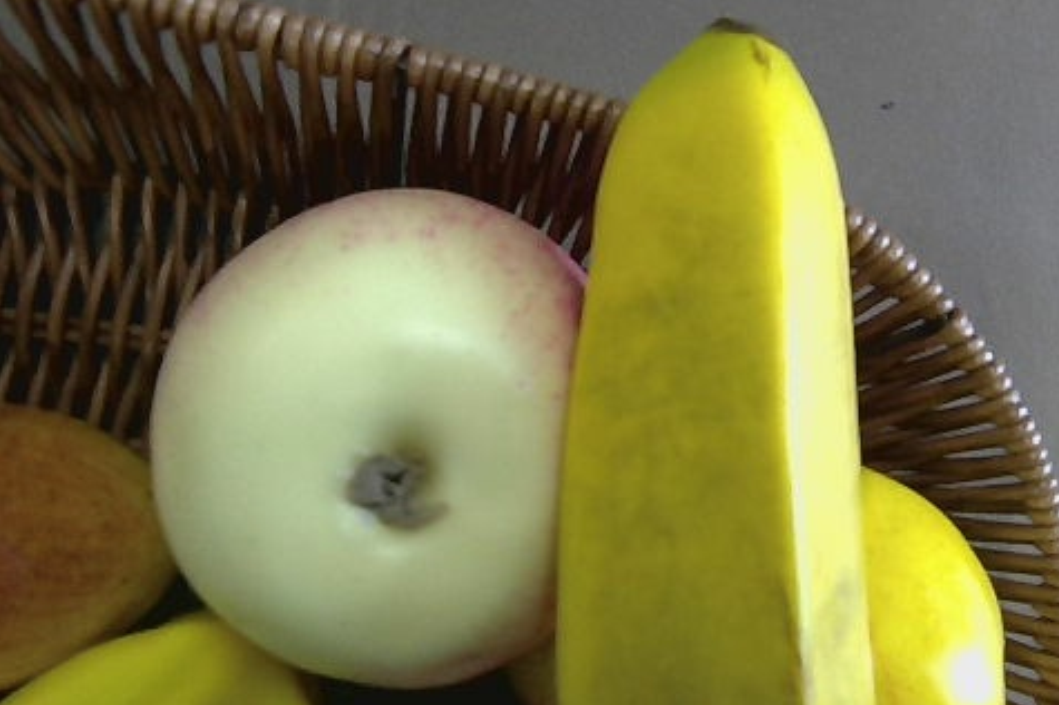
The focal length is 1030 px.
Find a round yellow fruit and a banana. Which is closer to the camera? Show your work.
Round yellow fruit: pixel (935, 619), depth ≈ 16.6 cm
Banana: pixel (712, 605), depth ≈ 12.6 cm
Depths: 12.6 < 16.6
Answer: banana
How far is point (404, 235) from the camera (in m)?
0.15
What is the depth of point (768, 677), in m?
0.12
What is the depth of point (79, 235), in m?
0.20
